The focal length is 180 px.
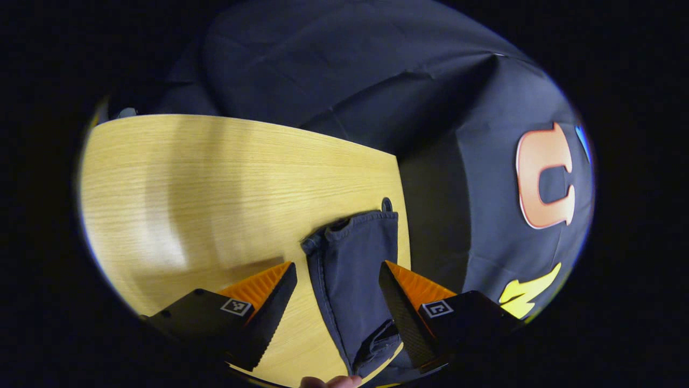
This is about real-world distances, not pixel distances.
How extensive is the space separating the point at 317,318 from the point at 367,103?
56.7 cm

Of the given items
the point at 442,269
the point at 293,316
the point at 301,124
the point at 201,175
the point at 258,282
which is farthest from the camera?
the point at 301,124

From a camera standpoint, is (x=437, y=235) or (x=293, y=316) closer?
(x=293, y=316)

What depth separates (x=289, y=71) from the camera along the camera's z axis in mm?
338

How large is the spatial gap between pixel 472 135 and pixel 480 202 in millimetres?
174

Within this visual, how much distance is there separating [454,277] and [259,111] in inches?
31.91

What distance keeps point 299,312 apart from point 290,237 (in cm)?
12.0

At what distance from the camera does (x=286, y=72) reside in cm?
33.9

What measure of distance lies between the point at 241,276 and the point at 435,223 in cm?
41.4

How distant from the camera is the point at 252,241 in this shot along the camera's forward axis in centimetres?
16.1

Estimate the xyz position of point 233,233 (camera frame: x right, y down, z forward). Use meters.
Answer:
(-0.111, 0.042, 0.145)

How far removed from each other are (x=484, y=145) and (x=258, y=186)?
443mm

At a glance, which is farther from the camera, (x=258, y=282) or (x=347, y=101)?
(x=347, y=101)

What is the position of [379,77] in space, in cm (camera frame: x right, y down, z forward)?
(9.7, -35.5, 34.3)

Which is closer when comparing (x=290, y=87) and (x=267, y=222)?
(x=267, y=222)

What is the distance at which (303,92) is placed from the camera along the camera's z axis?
402 millimetres

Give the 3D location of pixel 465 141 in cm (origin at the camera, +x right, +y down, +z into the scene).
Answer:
(28.0, -14.2, 30.0)

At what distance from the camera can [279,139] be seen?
207 mm

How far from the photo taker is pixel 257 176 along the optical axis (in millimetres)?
178

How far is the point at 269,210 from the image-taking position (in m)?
0.184

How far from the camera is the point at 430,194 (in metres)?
0.386

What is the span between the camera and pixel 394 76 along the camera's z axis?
0.333 meters

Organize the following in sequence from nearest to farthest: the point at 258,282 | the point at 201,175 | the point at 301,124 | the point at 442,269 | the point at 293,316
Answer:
the point at 258,282
the point at 201,175
the point at 293,316
the point at 442,269
the point at 301,124
